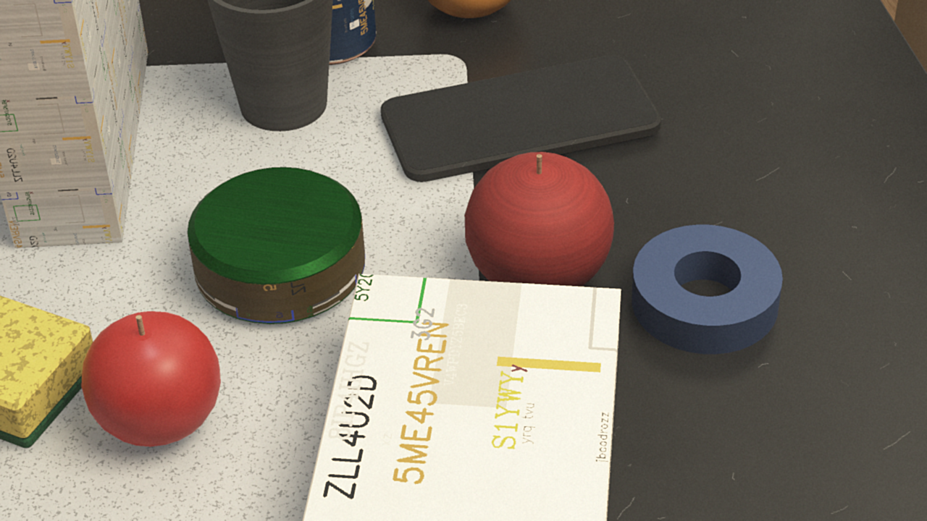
- Measure how far pixel x=621, y=196 and pixel x=640, y=18 are from each other.
(A) 24 cm
(B) 16 cm
- B
- Which is farther away in this picture, pixel x=85, y=367 or the phone at x=518, y=117?
(A) the phone at x=518, y=117
(B) pixel x=85, y=367
- A
- Report the depth value at the can at x=277, y=245.
(A) 168 cm
(B) 83 cm
(C) 339 cm
(D) 41 cm
- B
- Give the depth of pixel x=370, y=205 relative to the camera.
(A) 44 cm
(B) 187 cm
(C) 21 cm
(D) 91 cm
- D
- Work out how far pixel x=89, y=27 is from the camera's viewpoint.
(A) 83 cm
(B) 15 cm
(C) 27 cm
(D) 47 cm
- A
- Range to pixel x=691, y=294?
(A) 82 cm
(B) 173 cm
(C) 39 cm
- A
- Could you tell me how far apart the phone at x=518, y=117 and the can at x=277, y=245 really are?
(A) 49 cm
(B) 18 cm
(C) 30 cm
(D) 82 cm
- B
- When you look at this photo, can you tell me which of the two, pixel x=229, y=270 or pixel x=640, y=18, is positioned farther away from the camera that took it?
(A) pixel x=640, y=18
(B) pixel x=229, y=270
- A
